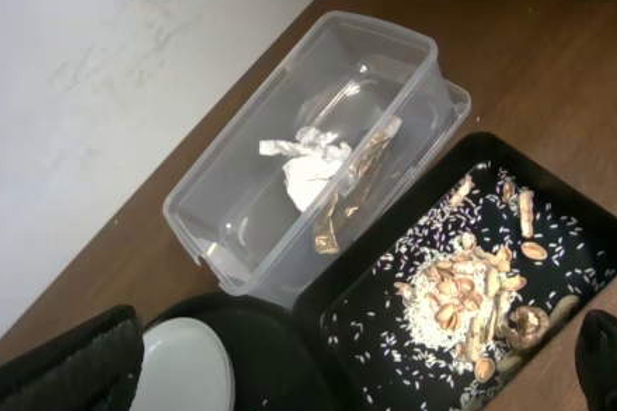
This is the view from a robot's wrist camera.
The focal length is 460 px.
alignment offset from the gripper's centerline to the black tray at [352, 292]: 0.2 in to the left, 9.6 in down
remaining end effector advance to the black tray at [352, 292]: 11.9 in
